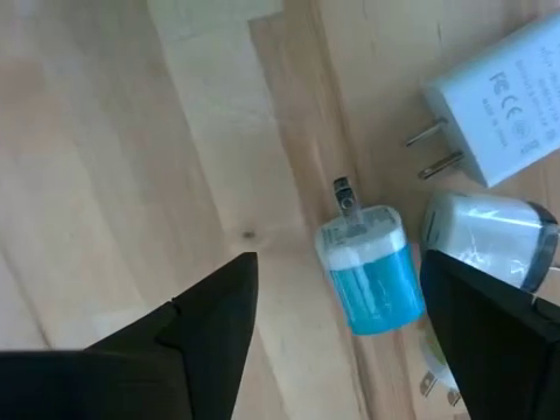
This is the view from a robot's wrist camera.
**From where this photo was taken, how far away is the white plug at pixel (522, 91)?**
~108 mm.

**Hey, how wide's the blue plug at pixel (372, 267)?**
~27 mm.

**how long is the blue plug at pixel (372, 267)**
~57 mm.

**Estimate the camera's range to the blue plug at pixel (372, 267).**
~120 mm.

